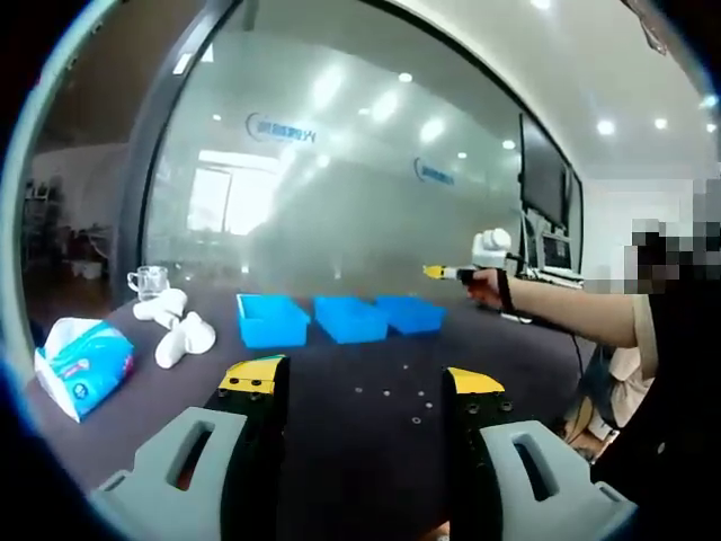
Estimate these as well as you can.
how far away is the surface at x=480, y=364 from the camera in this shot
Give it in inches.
Approximately 14.6 inches.
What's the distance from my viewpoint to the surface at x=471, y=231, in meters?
Looks like 1.103 meters.
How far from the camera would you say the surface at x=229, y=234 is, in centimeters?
61.8 centimeters, roughly.
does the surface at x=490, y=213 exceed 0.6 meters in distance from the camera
yes
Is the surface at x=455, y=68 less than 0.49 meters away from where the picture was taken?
no
